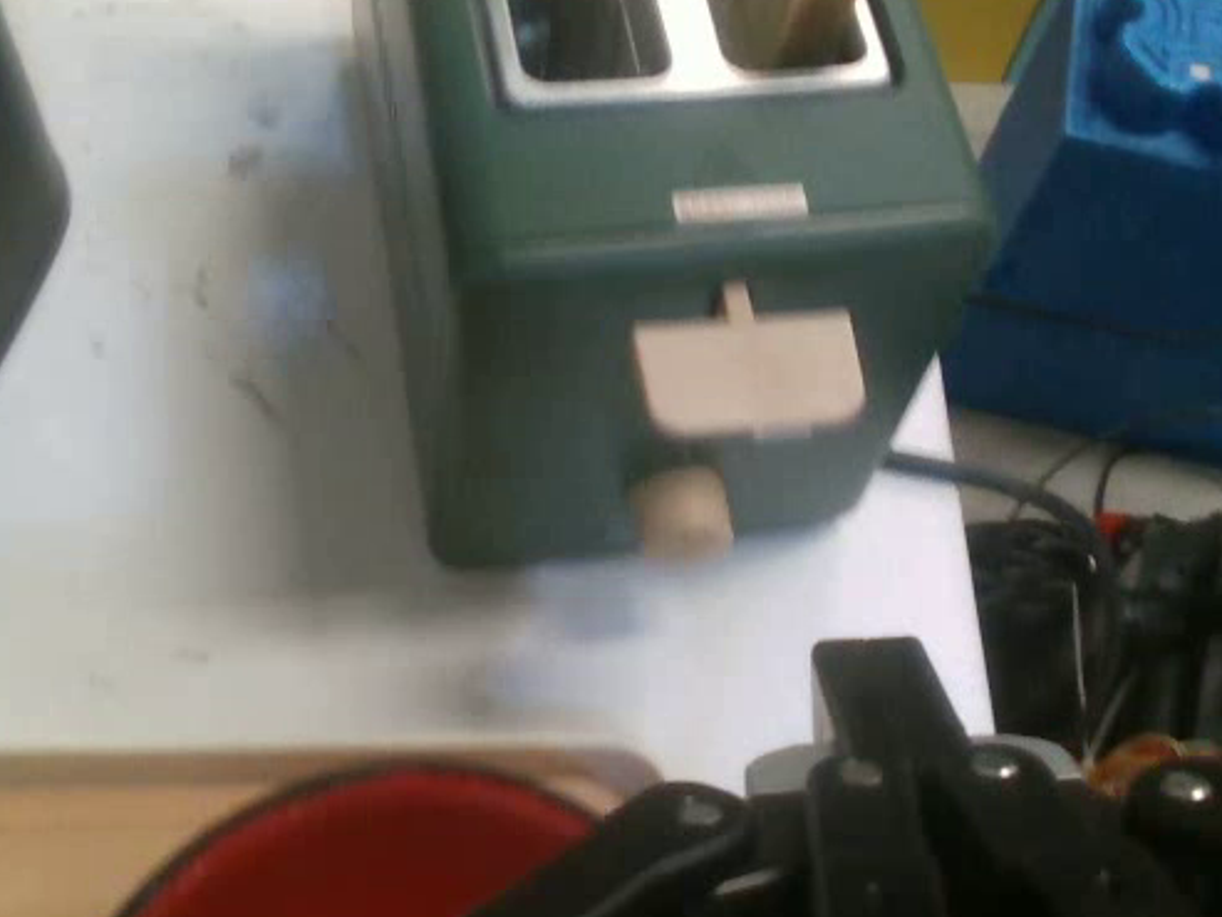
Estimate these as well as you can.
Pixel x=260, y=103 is 0 centimetres above the table.
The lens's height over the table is 41 centimetres.
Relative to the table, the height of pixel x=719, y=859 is 28 centimetres.
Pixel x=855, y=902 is 30 centimetres above the table.
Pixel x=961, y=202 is 16 centimetres above the table.
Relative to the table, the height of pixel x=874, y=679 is 26 centimetres.
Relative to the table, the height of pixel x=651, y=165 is 16 centimetres.
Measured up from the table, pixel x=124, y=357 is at 0 centimetres.
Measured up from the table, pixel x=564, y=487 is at 6 centimetres.
